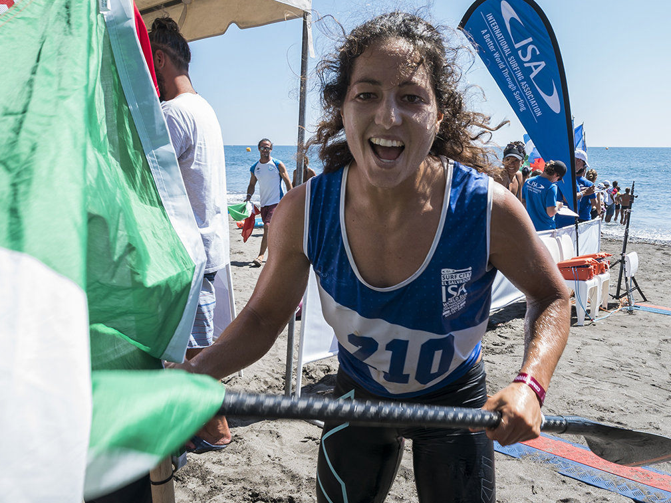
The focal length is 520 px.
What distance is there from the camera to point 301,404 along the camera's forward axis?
110cm

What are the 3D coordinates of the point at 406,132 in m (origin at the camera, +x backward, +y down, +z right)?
(-1.77, -0.40, 0.24)

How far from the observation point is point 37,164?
2.88 ft

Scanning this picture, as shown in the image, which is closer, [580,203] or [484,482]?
[484,482]

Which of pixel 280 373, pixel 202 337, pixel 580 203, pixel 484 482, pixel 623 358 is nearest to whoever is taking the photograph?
pixel 484 482

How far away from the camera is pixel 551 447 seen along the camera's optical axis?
393 centimetres

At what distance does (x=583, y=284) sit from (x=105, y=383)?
7.28 metres

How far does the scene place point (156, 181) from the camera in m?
1.38

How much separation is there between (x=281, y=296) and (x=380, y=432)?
2.03ft

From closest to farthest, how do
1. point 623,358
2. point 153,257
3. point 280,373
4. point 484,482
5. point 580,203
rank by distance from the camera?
point 153,257 < point 484,482 < point 280,373 < point 623,358 < point 580,203

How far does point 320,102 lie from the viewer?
2397 mm

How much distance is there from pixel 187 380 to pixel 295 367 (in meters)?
4.16

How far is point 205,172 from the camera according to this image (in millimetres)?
3187

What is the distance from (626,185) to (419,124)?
57.0 m

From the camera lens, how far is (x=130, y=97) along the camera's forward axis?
54.3 inches

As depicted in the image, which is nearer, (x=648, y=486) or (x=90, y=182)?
(x=90, y=182)

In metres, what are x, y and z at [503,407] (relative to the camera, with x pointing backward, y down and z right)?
(-1.48, 0.43, 0.46)

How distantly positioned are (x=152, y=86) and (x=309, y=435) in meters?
3.07

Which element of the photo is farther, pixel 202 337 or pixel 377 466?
pixel 202 337

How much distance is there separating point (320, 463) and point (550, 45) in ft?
22.6

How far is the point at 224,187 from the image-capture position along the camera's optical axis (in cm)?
369

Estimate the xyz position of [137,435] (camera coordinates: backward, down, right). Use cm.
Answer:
(-77, 27, -30)

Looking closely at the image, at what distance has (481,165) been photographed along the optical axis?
2.29m
